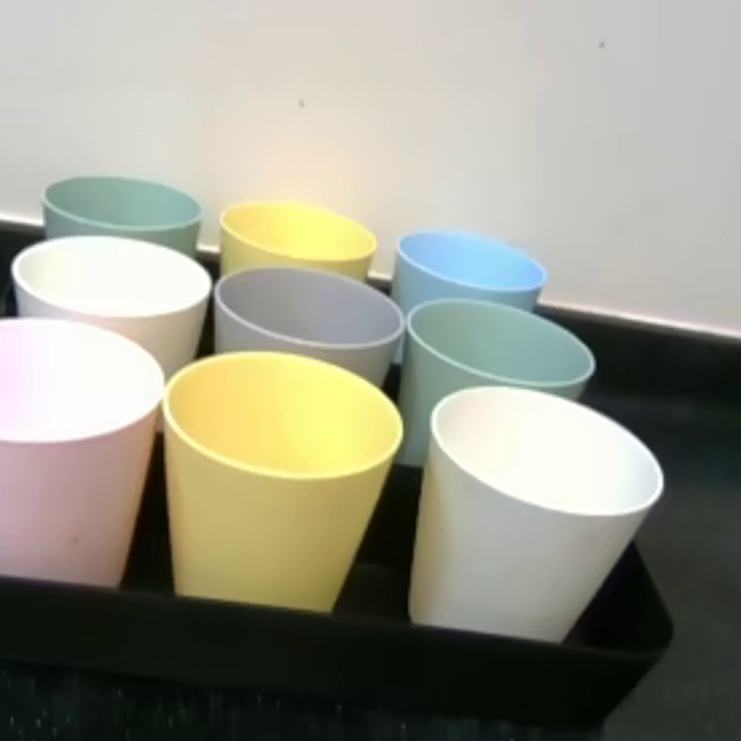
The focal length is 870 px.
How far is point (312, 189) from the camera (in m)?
0.468
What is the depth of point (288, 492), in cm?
24.9
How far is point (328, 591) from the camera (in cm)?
28.9
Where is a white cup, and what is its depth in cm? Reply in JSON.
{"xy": [559, 519], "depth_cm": 25.1}
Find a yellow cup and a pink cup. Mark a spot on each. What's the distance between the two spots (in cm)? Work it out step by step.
Yellow cup: at (285, 428), depth: about 30.5 cm
Pink cup: at (33, 390), depth: about 29.2 cm
Gap in the image plane: about 8.5 cm
Depth gap = 30.5 - 29.2 = 1.3 cm
Total distance = sqrt(gap in the image plane^2 + depth gap^2) = sqrt(8.5^2 + 1.3^2) = 8.6 cm
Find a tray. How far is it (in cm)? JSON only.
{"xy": [355, 656], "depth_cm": 27.7}
